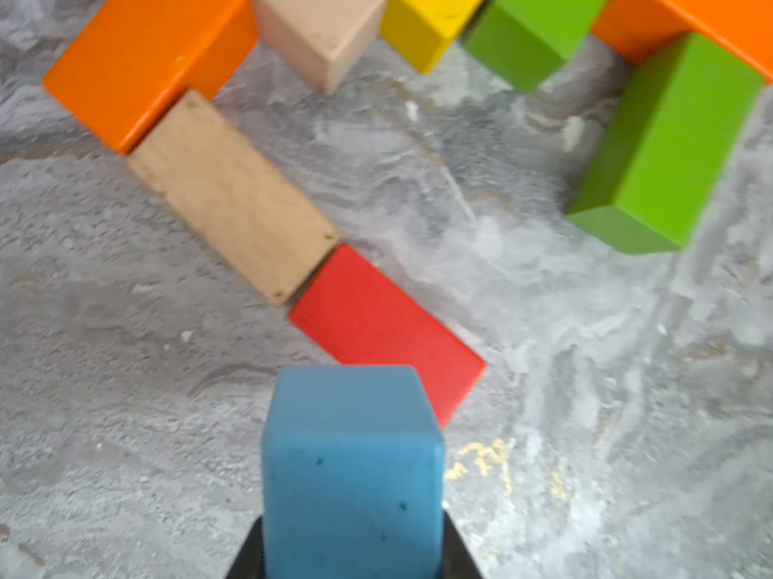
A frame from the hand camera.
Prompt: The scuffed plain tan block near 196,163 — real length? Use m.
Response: 0.059 m

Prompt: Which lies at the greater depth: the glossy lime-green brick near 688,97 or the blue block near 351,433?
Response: the glossy lime-green brick

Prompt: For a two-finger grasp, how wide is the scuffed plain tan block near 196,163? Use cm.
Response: 2.8 cm

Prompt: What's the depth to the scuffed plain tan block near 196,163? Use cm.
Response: 13.2 cm

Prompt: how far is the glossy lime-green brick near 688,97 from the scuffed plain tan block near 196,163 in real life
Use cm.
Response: 15.3 cm

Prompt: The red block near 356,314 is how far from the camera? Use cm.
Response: 13.7 cm

